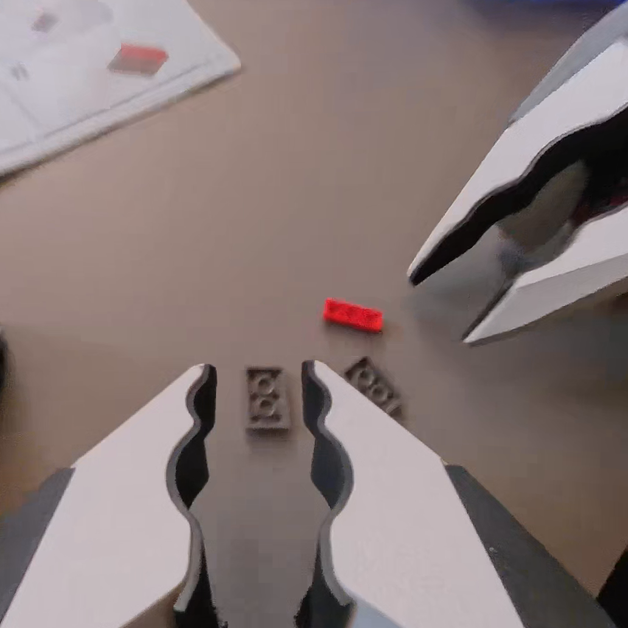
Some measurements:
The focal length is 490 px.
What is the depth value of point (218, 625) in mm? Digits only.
134
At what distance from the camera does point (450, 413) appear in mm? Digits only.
199
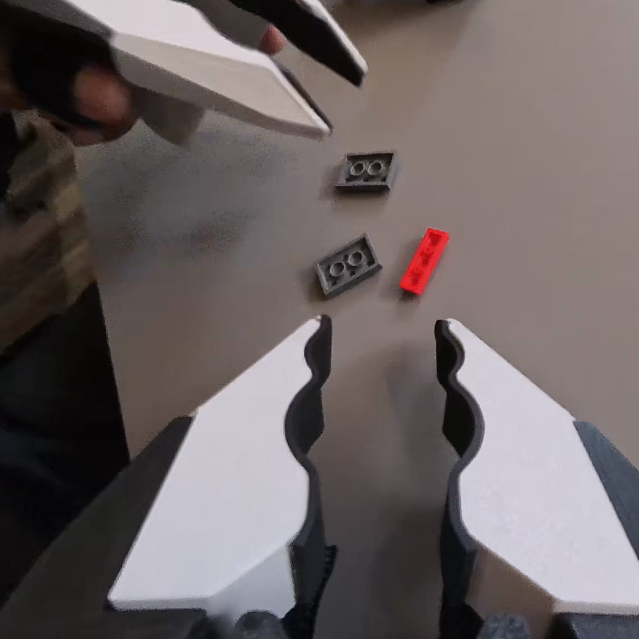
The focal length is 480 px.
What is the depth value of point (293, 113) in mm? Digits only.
167
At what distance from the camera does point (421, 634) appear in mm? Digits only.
128
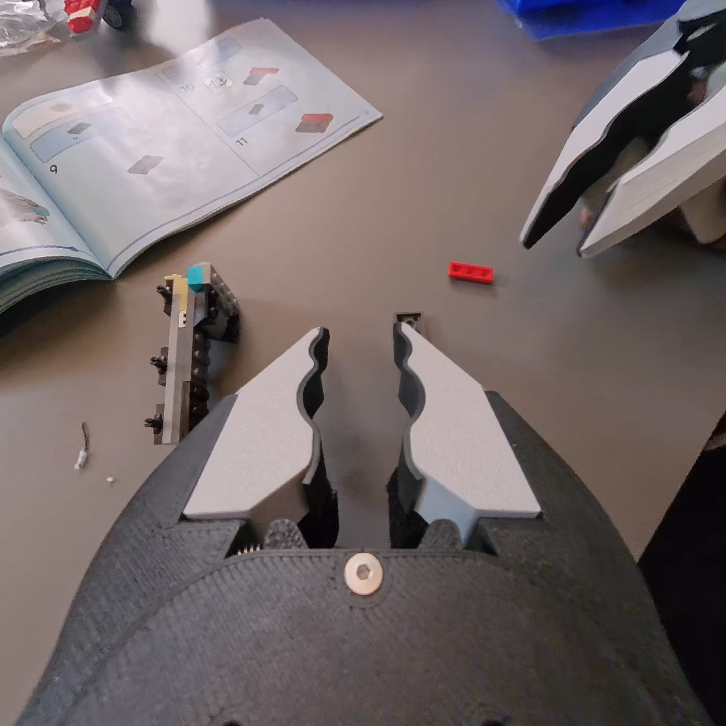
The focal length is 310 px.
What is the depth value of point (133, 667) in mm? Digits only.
41
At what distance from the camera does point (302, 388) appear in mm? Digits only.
95
